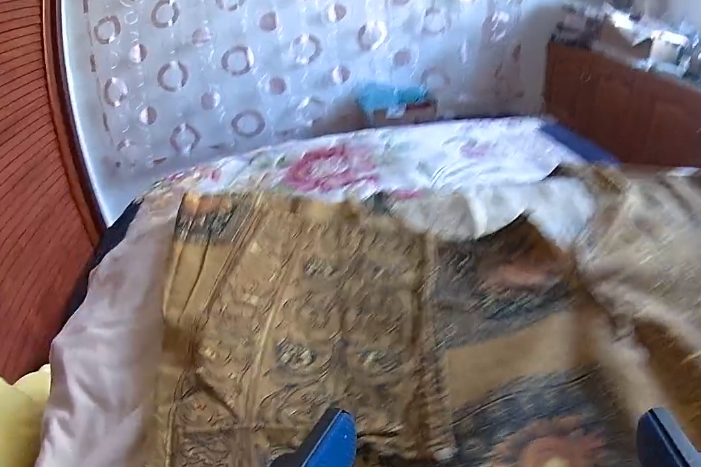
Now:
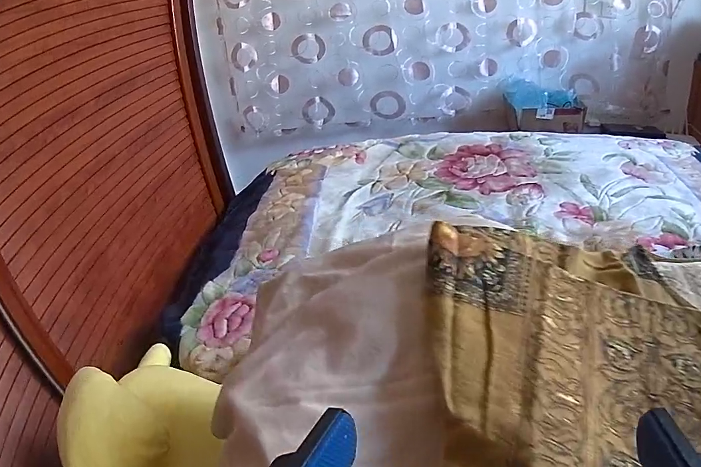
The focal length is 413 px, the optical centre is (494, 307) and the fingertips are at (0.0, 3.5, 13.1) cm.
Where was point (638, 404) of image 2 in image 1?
[328, 308]
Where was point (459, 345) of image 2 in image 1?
[179, 271]
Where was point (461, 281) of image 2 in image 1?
[192, 230]
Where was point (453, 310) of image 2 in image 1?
[181, 250]
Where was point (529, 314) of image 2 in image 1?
[237, 245]
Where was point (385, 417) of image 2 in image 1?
[136, 332]
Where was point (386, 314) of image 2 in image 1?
[145, 263]
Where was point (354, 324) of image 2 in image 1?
[130, 275]
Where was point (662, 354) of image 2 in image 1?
[364, 267]
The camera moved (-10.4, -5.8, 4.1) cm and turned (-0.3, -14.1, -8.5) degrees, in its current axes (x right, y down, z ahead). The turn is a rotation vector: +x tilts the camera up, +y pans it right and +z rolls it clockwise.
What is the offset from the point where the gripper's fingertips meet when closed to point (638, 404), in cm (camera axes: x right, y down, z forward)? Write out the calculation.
Match in image 1: (328, 308)
Lens distortion: too large to triangulate
Depth by eye ≈ 18.1 cm
Right of the camera ≈ 6.7 cm
Down from the camera ≈ 4.5 cm
Offset = (right, down, depth) - fingertips = (6.7, 4.5, 18.1) - (0.0, 3.5, 13.1) = (6.7, 1.0, 5.0) cm
If I closed now, would that point be between the fingertips? no
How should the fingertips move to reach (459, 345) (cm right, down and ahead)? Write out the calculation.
Match in image 1: (179, 271)
Lens distortion: too large to triangulate
Depth by eye ≈ 17.0 cm
Right of the camera = (x - centre x) * depth / focal length = (459 - 494) * 17.0 / 413 = -1.4 cm
Down from the camera = (y - centre y) * depth / focal length = (345 - 307) * 17.0 / 413 = 1.6 cm
Offset = (right, down, depth) - fingertips = (-1.4, 1.6, 17.0) - (0.0, 3.5, 13.1) = (-1.4, -1.9, 3.9) cm
If I closed now, would that point be between the fingertips? no
